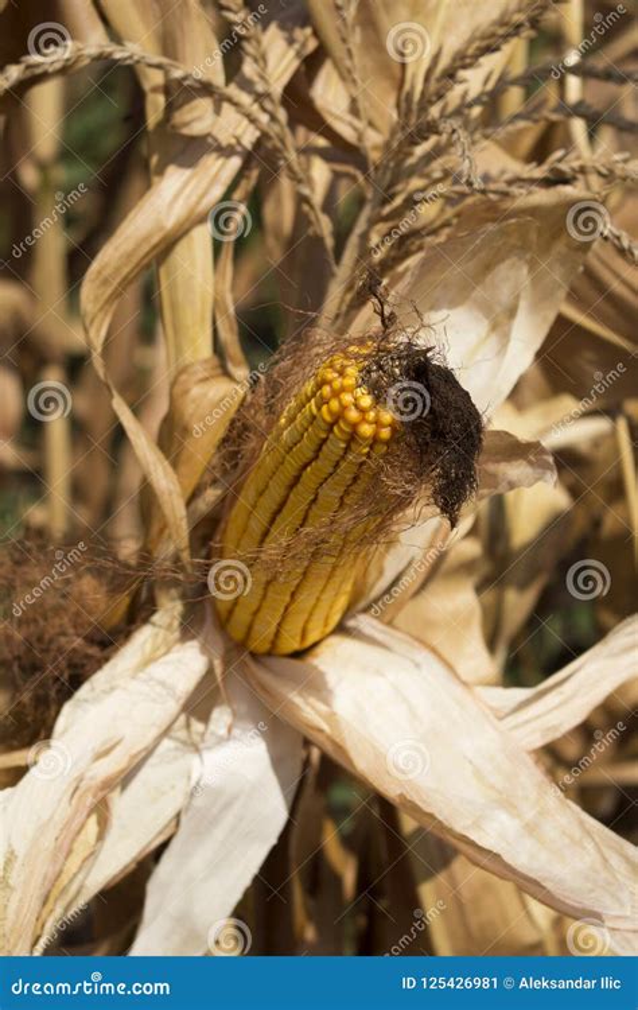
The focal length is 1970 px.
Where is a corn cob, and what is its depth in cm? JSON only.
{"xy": [304, 500], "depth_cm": 91.4}
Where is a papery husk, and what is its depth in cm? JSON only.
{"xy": [222, 824], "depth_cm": 99.7}
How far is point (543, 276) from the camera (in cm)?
97.5
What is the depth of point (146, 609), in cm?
103.3
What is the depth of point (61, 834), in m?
0.937
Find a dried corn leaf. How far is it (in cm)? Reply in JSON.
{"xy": [166, 229], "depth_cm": 101.6}
